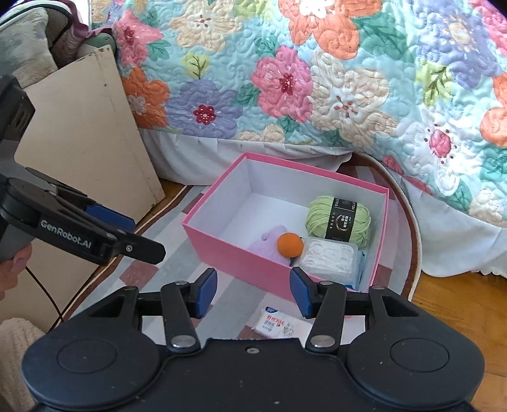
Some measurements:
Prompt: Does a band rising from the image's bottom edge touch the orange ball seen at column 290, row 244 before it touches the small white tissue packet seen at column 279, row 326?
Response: No

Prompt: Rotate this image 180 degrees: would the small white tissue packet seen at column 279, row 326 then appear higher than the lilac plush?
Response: Yes

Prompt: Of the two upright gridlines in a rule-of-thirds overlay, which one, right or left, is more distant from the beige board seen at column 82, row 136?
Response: Right

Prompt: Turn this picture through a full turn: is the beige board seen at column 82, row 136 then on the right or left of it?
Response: Left

